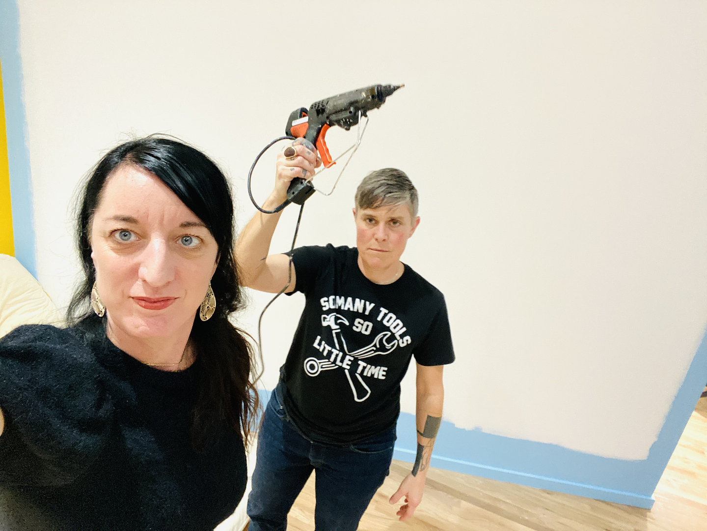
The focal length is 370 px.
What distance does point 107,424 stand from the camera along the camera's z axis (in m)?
0.60

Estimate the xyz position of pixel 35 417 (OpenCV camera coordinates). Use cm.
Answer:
(-44, 21, 52)

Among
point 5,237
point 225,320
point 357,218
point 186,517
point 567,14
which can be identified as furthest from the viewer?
point 5,237

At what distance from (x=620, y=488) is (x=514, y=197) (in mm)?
1597

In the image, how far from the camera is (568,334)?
174 cm

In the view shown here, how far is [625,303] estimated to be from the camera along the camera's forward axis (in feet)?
5.45

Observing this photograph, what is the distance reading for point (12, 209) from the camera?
2.27 metres

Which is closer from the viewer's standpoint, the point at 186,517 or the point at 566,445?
the point at 186,517

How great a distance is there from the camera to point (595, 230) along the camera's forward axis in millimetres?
1614

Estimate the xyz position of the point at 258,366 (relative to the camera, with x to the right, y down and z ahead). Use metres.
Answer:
(-0.57, 0.60, 2.24)

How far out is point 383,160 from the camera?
1731 millimetres

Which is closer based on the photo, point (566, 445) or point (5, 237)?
point (566, 445)

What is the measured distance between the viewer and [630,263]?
63.6 inches

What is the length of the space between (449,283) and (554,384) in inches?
28.3

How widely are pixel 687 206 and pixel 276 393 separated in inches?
70.2

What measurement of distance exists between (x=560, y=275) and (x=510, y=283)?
215 mm

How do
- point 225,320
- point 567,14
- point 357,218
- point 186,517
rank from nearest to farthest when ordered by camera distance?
point 186,517 → point 225,320 → point 357,218 → point 567,14

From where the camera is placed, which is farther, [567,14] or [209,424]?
[567,14]

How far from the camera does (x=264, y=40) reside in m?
1.74

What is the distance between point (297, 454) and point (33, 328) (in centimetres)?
82

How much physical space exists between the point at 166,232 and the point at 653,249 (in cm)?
186

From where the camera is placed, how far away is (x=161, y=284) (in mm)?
589

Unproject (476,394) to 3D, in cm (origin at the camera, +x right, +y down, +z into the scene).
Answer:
(63, 66, 191)
